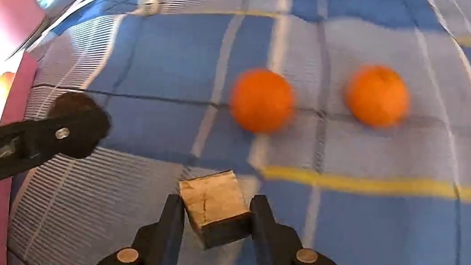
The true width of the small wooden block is 2.5 cm.
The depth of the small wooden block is 11.2 cm.
